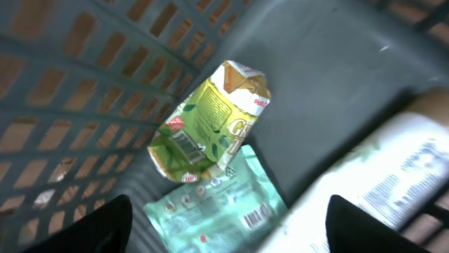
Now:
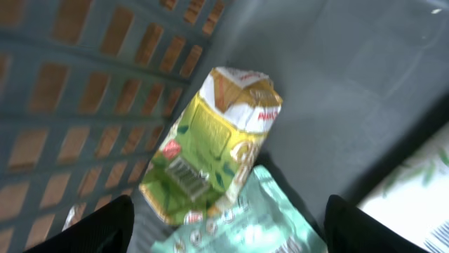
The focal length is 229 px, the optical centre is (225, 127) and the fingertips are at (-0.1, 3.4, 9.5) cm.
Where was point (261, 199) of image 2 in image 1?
[244, 170]
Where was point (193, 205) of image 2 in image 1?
[190, 168]
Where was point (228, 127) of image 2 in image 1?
[231, 106]
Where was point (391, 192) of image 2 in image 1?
[341, 168]
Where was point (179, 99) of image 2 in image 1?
[188, 84]
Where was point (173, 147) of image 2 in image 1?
[177, 122]
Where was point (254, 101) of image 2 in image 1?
[253, 88]
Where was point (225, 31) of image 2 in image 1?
[233, 38]
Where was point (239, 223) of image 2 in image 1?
[224, 189]
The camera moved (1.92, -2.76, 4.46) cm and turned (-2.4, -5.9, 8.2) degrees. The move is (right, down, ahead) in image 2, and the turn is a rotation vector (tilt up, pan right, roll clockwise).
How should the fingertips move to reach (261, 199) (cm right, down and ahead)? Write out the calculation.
In image 1: (244, 170)
Lens distortion: small
Corrected for the turn = (244, 170) rotated by (2.4, 5.9, -8.2) degrees = (273, 156)
Parallax in y = 156 - 199 = -43 px
Pixels from centre = 156 - 127 = 29 px
Depth = (focal length · move down - pixels from centre · move ahead) / parallax = (229 · (-2.76) - 29 · 4.46) / (-43) = (-632.04 - 129.34) / (-43) = -761.38 / (-43) = 17.7 cm
Right of the camera = (x - centre x) · depth / focal length = (261 - 225) · 17.7 / 229 = 2.8 cm
Down from the camera = (y - centre y) · depth / focal length = (199 - 127) · 17.7 / 229 = 5.6 cm
From the fingertips = (right, down, depth) - fingertips = (2.8, 5.6, 17.7) - (-0.1, 3.4, 9.5) = (2.9, 2.2, 8.2) cm
Would closing now pinch that exact spot? no
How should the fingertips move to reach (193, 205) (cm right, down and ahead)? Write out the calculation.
In image 1: (190, 168)
Lens distortion: small
Corrected for the turn = (190, 168) rotated by (2.4, 5.9, -8.2) degrees = (219, 161)
Parallax in y = 161 - 205 = -44 px
Pixels from centre = 161 - 127 = 34 px
Depth = (focal length · move down - pixels from centre · move ahead) / parallax = (229 · (-2.76) - 34 · 4.46) / (-44) = (-632.04 - 151.64) / (-44) = -783.68 / (-44) = 17.8 cm
Right of the camera = (x - centre x) · depth / focal length = (193 - 225) · 17.8 / 229 = -2.5 cm
Down from the camera = (y - centre y) · depth / focal length = (205 - 127) · 17.8 / 229 = 6.1 cm
From the fingertips = (right, down, depth) - fingertips = (-2.5, 6.1, 17.8) - (-0.1, 3.4, 9.5) = (-2.4, 2.7, 8.3) cm
Would closing now pinch that exact spot? no
